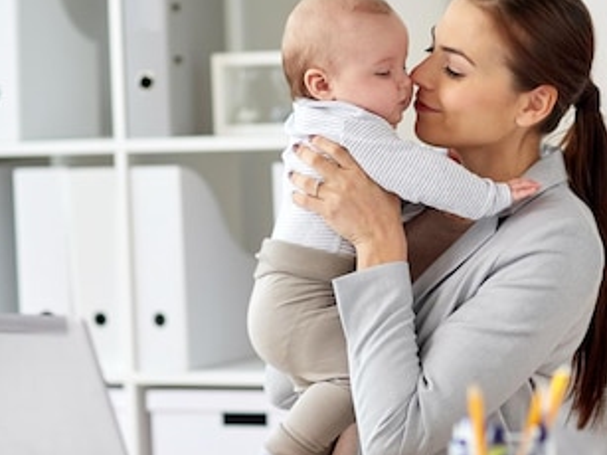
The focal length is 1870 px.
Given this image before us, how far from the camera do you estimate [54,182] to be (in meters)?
3.66

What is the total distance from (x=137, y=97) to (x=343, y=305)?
1422 millimetres

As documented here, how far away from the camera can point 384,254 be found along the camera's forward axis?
227cm

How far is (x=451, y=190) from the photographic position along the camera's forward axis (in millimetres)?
2302

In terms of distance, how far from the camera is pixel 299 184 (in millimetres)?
2398

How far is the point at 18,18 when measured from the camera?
362cm

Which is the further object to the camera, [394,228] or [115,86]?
[115,86]

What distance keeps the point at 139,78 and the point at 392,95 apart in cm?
117

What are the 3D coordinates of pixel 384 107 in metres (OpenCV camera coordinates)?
(0.11, -0.16, 2.46)

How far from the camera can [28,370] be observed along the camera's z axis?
5.88 ft

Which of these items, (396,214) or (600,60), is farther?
(600,60)

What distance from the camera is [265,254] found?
2433mm

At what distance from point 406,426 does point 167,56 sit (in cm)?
153

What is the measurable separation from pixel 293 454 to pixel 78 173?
1373 millimetres

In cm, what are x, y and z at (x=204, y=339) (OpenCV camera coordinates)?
(-19, 21, 357)

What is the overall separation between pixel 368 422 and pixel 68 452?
0.48 m

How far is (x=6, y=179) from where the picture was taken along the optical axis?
12.5 ft

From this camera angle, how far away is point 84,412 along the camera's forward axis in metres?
1.76

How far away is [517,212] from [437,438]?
0.32 metres

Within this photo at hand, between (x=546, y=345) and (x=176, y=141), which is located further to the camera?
(x=176, y=141)

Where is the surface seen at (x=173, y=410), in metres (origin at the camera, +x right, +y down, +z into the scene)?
(-0.25, 0.35, 3.56)
